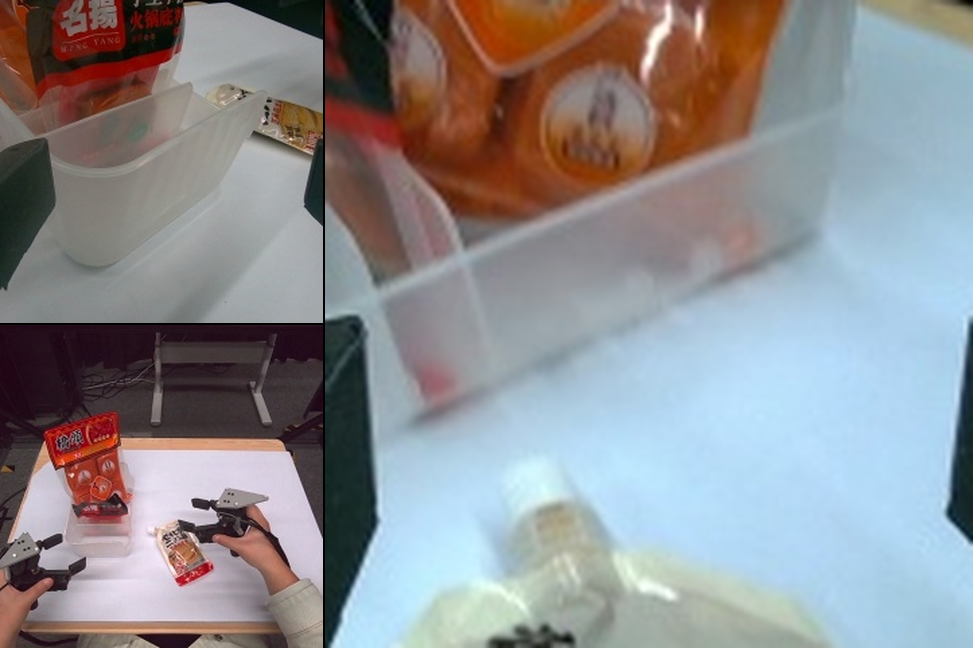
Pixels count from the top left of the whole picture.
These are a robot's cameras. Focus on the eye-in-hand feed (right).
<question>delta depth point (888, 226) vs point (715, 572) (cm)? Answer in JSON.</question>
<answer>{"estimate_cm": 11}</answer>
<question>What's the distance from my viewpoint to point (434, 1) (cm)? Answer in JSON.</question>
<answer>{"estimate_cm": 28}</answer>
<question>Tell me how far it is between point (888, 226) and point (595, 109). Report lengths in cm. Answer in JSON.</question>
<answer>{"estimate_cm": 11}</answer>
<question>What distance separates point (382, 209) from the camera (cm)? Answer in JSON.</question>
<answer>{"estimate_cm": 23}</answer>
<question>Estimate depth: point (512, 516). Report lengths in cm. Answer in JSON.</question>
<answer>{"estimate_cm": 21}</answer>
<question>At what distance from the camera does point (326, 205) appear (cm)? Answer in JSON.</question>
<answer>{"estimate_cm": 23}</answer>
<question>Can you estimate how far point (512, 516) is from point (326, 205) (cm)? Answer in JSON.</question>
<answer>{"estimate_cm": 9}</answer>
